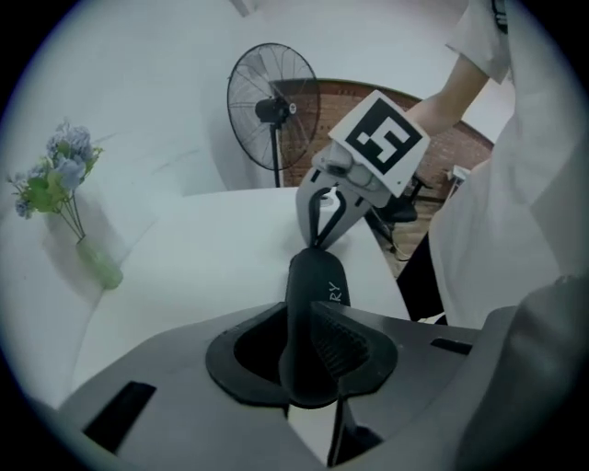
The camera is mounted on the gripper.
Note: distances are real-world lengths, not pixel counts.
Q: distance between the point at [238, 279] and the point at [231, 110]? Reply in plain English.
The point at [238, 279] and the point at [231, 110] sit about 27.5 inches from each other.
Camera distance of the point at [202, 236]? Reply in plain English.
The camera is separated from the point at [202, 236] by 10.8 inches.
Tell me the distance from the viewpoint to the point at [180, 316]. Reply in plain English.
The point at [180, 316] appears at a camera distance of 5.9 inches.
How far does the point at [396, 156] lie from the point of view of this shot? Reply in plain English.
Along the camera's viewing axis, the point at [396, 156] is 3.9 inches out.
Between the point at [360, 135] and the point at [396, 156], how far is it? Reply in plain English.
The point at [396, 156] and the point at [360, 135] sit about 1.5 inches from each other.
